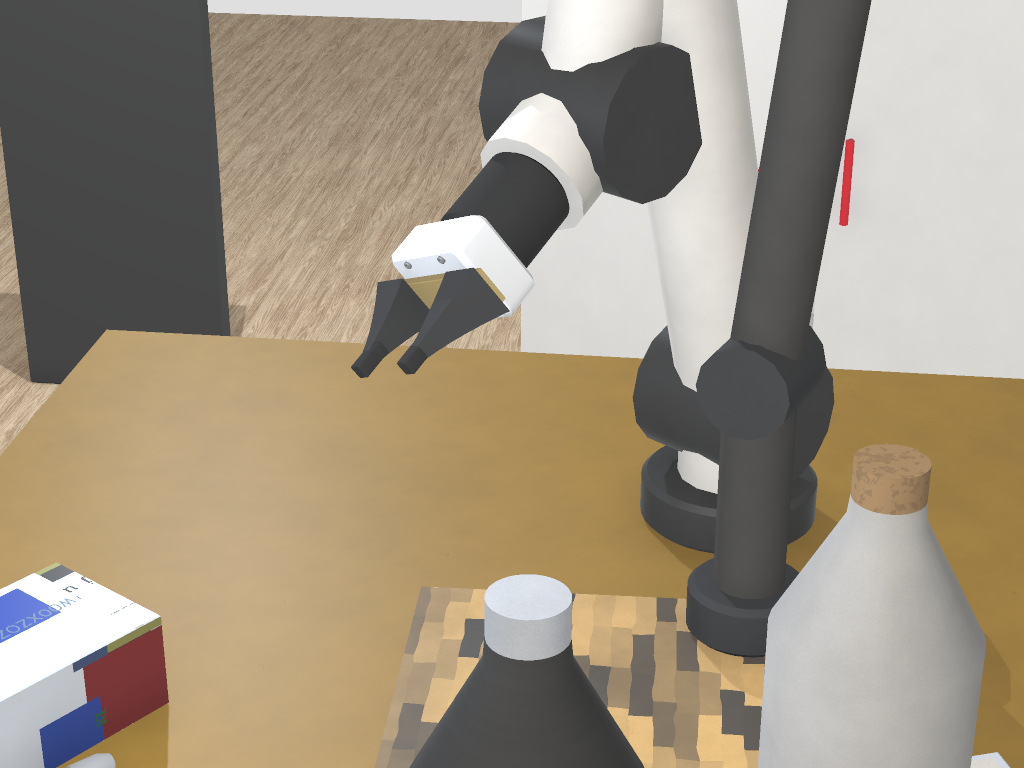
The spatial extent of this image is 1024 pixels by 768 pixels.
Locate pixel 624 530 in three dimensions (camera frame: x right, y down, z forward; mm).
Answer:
(80, 104, 1303)

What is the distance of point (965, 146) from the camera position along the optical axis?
2.221 m

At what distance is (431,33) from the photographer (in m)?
5.233

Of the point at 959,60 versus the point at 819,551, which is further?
the point at 959,60

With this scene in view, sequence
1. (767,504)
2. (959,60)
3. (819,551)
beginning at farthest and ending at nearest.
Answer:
1. (959,60)
2. (767,504)
3. (819,551)

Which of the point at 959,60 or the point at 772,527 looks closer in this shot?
the point at 772,527

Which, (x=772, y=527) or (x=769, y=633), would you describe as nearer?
(x=769, y=633)

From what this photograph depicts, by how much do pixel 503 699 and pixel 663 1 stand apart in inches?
22.22

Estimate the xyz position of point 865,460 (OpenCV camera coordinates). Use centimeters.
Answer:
(13.8, 3.0, 72.1)

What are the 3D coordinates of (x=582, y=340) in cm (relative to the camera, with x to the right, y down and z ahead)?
(9.2, -5.7, 239.3)

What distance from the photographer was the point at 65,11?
279.9 centimetres

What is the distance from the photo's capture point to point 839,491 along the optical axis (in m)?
1.356

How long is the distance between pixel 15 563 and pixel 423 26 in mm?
4208

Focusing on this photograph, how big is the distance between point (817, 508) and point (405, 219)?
255.8 centimetres

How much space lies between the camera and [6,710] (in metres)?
1.010

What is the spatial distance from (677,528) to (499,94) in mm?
341

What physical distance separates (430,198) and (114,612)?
2899mm

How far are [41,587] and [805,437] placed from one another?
52.0 cm

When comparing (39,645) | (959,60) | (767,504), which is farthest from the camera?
(959,60)

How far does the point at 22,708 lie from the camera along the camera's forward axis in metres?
1.019

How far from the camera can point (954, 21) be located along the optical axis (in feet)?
7.099

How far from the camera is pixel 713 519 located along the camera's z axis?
1258 millimetres

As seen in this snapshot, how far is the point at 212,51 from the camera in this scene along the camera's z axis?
5050 mm
